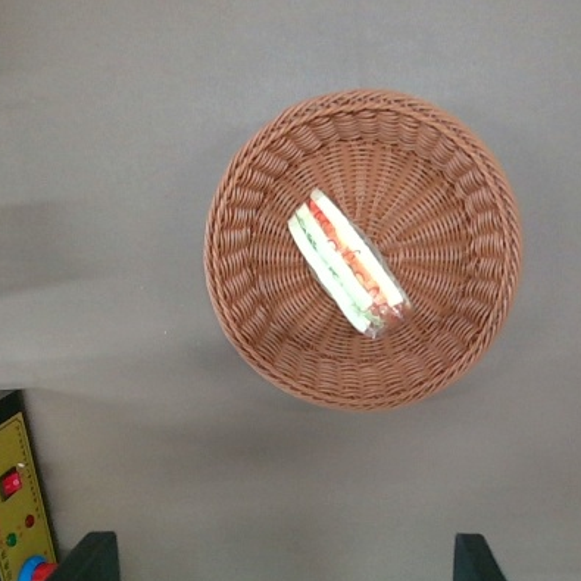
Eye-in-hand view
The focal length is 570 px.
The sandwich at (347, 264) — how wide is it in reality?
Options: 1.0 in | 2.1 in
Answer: 2.1 in
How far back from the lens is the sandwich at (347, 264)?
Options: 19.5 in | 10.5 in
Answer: 19.5 in
